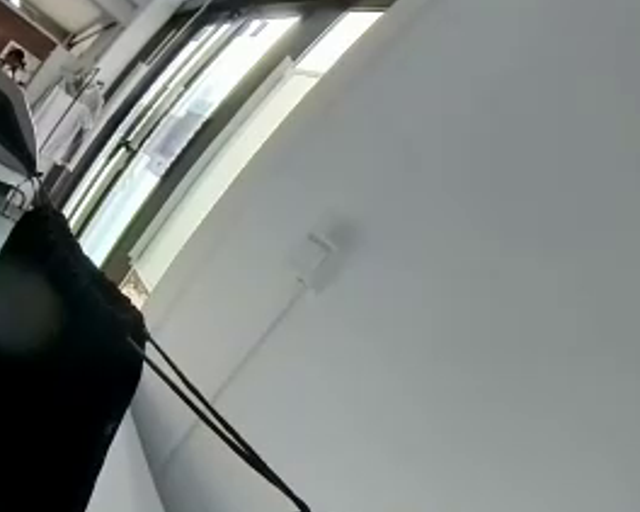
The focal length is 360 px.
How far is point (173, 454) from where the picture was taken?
0.658 metres
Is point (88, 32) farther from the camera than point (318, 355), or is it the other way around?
point (88, 32)
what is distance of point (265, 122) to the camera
1.775 metres
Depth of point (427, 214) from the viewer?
0.640 metres
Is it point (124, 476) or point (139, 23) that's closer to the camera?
point (124, 476)
